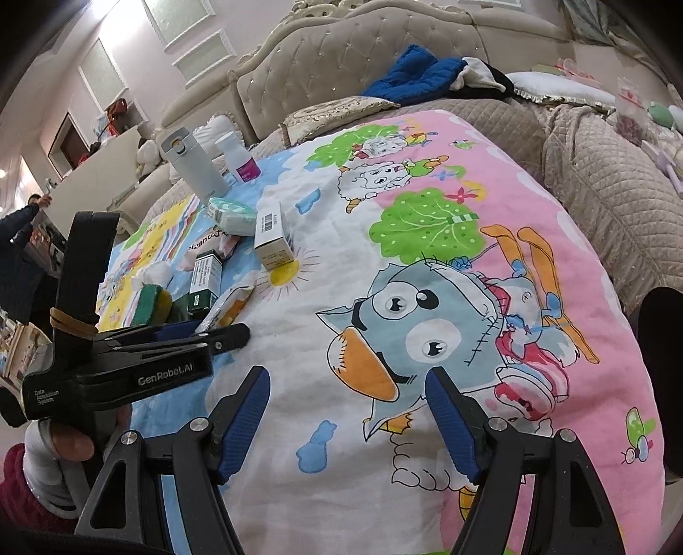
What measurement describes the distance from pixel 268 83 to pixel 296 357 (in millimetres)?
1626

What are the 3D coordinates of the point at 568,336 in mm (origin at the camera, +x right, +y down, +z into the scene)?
(131, 19, 111)

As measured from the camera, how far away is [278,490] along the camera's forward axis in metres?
0.11

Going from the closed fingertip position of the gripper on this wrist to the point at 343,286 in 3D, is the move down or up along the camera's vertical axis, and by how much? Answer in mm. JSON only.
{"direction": "up", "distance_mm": 49}

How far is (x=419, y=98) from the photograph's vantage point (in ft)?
2.63

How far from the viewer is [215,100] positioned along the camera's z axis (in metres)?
1.20

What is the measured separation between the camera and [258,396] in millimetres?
103

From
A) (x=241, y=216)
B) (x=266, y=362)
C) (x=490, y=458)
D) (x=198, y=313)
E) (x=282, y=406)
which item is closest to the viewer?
(x=490, y=458)

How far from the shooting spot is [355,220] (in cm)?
23.7

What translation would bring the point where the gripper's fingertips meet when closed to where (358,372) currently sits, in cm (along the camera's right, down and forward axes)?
(0.8, 0.3, 1.7)

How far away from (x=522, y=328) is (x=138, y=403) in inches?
12.70

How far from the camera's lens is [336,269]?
20.8 centimetres

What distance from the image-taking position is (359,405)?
13.5cm

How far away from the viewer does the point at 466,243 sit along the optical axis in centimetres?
17.7

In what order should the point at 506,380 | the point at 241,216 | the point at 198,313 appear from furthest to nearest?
the point at 241,216
the point at 198,313
the point at 506,380

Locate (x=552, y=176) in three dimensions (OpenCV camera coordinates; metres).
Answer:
(0.832, -0.508, 0.708)

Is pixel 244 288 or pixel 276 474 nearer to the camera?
pixel 276 474

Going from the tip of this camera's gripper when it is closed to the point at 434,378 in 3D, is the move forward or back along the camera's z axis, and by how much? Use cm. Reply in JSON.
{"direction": "back", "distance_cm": 2.4}

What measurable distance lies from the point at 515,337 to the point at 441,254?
0.08 meters

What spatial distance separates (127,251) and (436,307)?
0.74m

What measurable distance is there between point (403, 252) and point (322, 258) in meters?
0.07

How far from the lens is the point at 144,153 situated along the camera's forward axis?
134.6 cm

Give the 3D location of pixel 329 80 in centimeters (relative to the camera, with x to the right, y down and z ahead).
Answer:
(-7.4, -119.8, 103.3)

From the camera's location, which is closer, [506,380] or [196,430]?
[196,430]

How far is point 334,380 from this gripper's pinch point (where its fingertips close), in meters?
0.02

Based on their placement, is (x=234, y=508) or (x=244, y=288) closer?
(x=234, y=508)

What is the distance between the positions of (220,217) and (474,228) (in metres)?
0.24
